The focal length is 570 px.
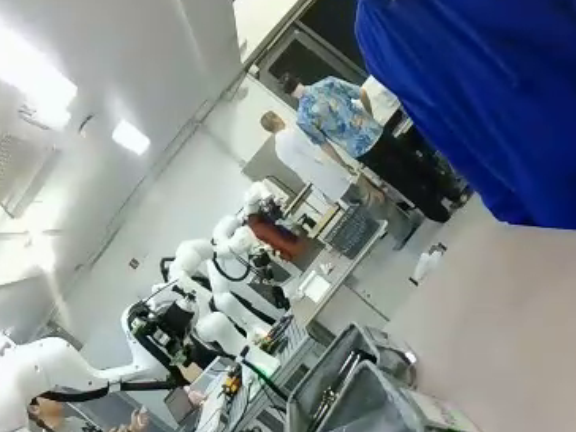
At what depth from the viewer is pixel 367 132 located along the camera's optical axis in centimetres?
433.9

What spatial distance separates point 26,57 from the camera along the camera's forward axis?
8.851 feet

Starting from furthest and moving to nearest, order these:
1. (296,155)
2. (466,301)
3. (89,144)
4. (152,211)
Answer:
(152,211) > (296,155) > (89,144) > (466,301)

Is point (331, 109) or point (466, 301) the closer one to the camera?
point (466, 301)

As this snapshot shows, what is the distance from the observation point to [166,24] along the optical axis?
3.80 meters

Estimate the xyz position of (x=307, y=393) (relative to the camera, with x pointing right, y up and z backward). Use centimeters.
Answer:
(4.1, -35.4, -110.4)

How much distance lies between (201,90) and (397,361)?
475.1 cm

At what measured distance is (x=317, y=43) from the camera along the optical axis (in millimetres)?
5918

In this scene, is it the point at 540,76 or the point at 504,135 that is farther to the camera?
the point at 504,135

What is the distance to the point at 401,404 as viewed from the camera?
1.931 feet

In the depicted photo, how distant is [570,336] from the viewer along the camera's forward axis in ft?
1.91

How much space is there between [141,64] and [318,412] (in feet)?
11.02

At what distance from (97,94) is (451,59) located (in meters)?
3.25

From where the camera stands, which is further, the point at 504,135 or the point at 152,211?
the point at 152,211

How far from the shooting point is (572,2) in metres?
0.59

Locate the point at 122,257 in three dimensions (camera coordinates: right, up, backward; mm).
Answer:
(-1590, -377, -5322)

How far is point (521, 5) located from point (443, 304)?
56.0cm

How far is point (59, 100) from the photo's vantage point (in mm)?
3197

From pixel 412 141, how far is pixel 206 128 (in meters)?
2.07

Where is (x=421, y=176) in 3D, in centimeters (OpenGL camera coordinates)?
(109.6, 33.8, -460.2)

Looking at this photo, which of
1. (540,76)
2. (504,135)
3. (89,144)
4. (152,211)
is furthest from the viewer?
(152,211)

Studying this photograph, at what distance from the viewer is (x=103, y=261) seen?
17.359ft

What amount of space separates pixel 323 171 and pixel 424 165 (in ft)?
2.76
